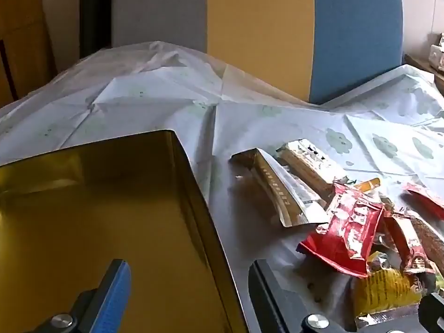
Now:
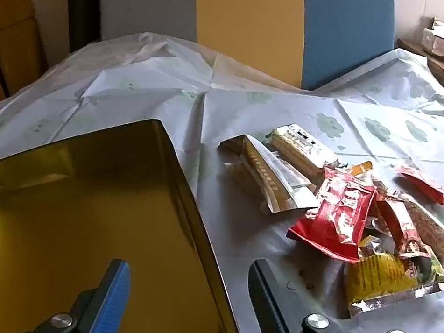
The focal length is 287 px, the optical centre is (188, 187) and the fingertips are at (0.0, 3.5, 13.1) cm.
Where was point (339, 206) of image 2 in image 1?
[348, 222]
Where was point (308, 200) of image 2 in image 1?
[319, 215]
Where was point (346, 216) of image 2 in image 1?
[355, 232]
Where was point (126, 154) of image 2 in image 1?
[138, 163]
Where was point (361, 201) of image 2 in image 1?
[370, 217]
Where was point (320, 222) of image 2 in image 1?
[330, 237]
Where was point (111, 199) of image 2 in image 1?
[120, 207]
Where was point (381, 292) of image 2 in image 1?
[387, 306]
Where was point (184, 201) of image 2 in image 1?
[195, 212]
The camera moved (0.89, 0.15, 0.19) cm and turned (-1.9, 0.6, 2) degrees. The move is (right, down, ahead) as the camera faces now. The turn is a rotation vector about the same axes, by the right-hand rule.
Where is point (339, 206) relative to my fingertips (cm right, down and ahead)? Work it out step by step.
Match in image 1: (348, 222)
Lens distortion: too large to triangulate
Estimated depth ≈ 21.9 cm
Right of the camera ≈ 12.7 cm
Down from the camera ≈ 1.6 cm
From the fingertips = (right, down, depth) - fingertips = (12.7, 1.6, 21.9) - (0.0, 3.5, 13.1) = (12.7, -1.9, 8.8) cm
Between the fingers? no
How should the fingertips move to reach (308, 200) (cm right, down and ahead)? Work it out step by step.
Match in image 1: (319, 215)
Lens distortion: too large to triangulate
Estimated depth ≈ 22.5 cm
Right of the camera ≈ 10.0 cm
Down from the camera ≈ 1.1 cm
From the fingertips = (right, down, depth) - fingertips = (10.0, 1.1, 22.5) - (0.0, 3.5, 13.1) = (10.0, -2.4, 9.4) cm
Between the fingers? no
